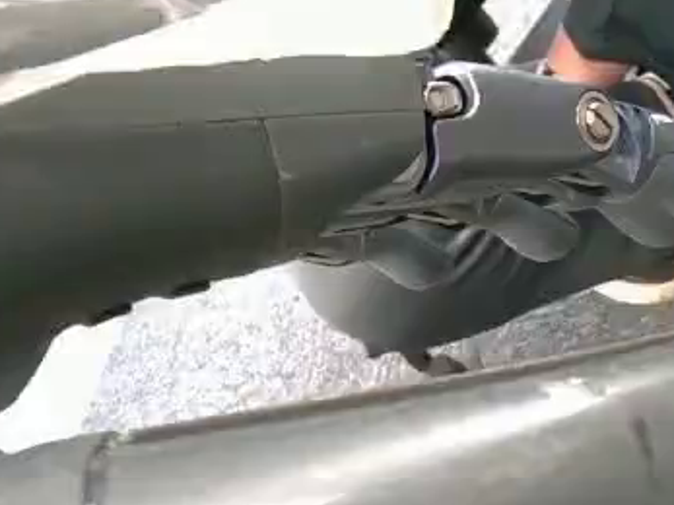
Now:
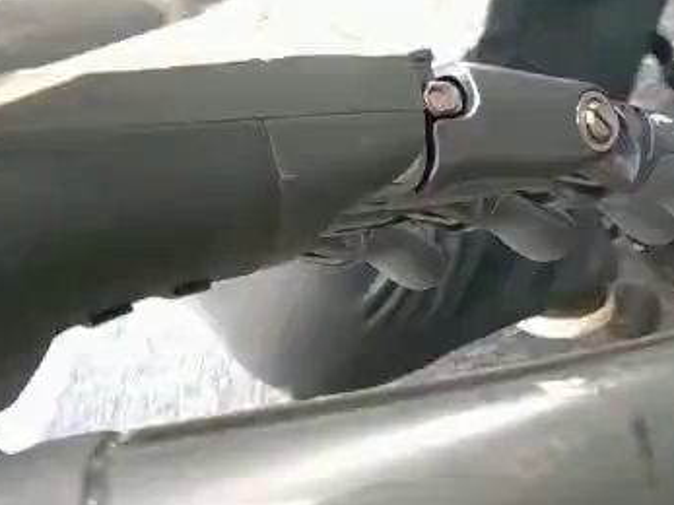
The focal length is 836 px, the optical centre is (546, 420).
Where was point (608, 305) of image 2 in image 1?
out of view
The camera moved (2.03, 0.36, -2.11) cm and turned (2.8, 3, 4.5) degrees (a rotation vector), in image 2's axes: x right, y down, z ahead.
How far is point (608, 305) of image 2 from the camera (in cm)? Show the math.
Same point in image 1: out of view, so can't triangulate
Depth by eye ~ 77.5 cm
